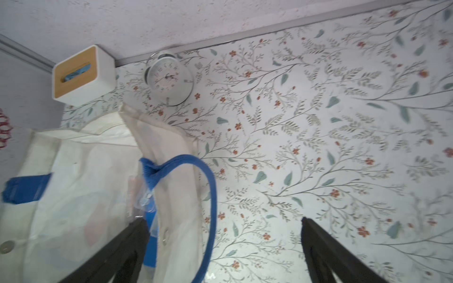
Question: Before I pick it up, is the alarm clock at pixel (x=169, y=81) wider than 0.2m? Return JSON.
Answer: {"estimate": false}

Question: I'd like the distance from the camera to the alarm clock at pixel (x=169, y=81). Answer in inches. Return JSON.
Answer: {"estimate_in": 16.5}

